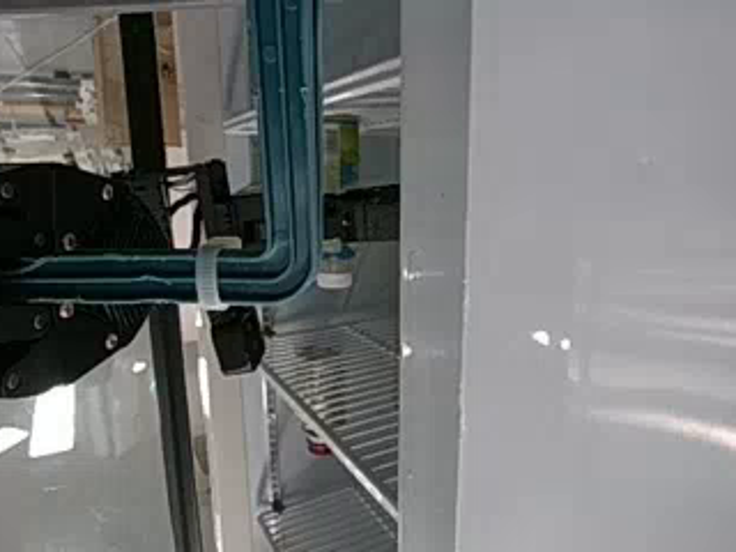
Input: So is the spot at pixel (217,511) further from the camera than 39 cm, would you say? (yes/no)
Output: yes
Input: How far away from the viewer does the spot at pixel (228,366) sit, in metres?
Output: roughly 0.403 m
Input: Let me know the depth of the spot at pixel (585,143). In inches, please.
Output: roughly 7.9 in
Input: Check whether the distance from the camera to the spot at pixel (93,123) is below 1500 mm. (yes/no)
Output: yes
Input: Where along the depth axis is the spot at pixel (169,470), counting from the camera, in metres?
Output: roughly 0.673 m
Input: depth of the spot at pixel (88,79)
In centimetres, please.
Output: roughly 61.5 cm
